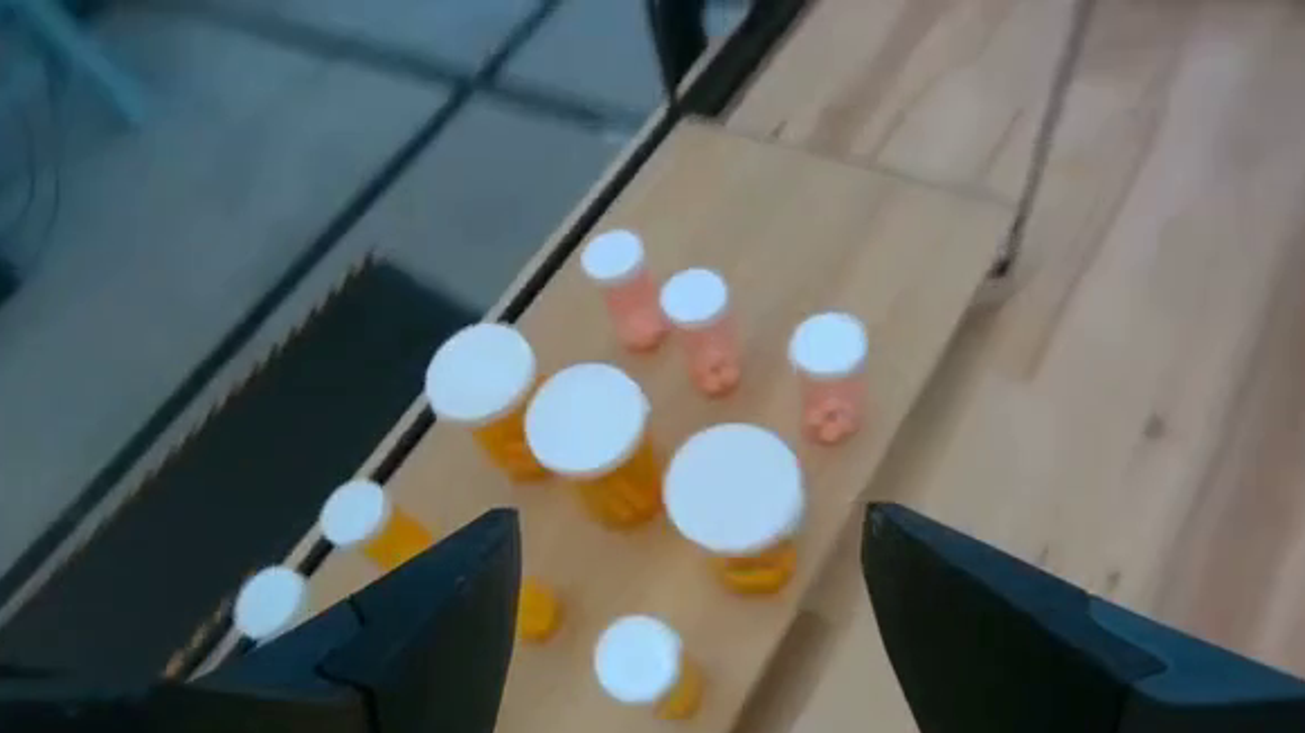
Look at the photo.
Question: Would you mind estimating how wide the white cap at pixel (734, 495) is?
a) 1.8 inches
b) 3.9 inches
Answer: a

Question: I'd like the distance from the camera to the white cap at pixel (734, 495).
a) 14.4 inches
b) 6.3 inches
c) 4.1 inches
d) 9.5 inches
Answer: d

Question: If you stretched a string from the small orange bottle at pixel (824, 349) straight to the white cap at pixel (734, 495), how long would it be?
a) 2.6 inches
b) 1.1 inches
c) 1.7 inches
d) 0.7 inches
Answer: a

